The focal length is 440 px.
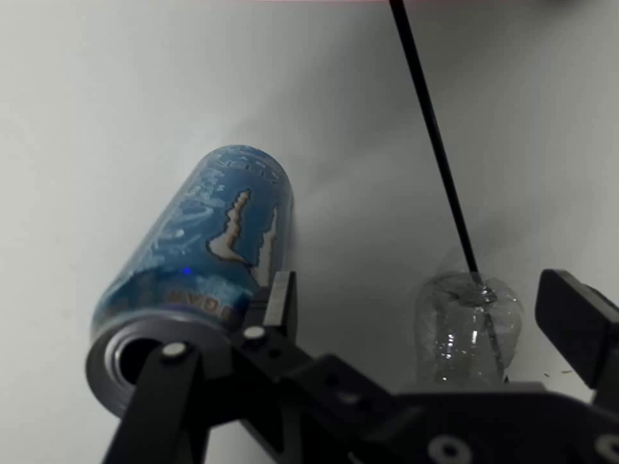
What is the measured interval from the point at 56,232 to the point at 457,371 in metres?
0.286

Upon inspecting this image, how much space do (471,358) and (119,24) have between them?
0.998 feet

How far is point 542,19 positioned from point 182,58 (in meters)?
0.228

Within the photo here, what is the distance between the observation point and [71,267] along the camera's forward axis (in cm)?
30.6

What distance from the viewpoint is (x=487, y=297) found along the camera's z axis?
301mm

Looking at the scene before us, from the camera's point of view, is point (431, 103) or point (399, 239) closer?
point (431, 103)

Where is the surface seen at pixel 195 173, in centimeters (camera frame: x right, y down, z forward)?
(-6.1, -3.2, 24.1)

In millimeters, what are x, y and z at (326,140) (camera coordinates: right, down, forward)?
(12, -60, 292)

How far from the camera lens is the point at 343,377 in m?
0.090

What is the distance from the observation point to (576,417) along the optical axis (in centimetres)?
7.6

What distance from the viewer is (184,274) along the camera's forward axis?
142 mm

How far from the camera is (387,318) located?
348 millimetres

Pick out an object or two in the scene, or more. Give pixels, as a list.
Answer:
- can [199, 238]

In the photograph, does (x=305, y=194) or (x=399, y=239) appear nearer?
(x=305, y=194)

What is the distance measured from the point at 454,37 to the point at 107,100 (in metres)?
0.217

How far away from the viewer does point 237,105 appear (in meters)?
0.278

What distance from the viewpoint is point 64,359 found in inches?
13.02

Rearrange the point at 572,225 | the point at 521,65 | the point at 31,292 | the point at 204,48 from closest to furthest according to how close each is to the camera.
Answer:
the point at 204,48 → the point at 521,65 → the point at 31,292 → the point at 572,225
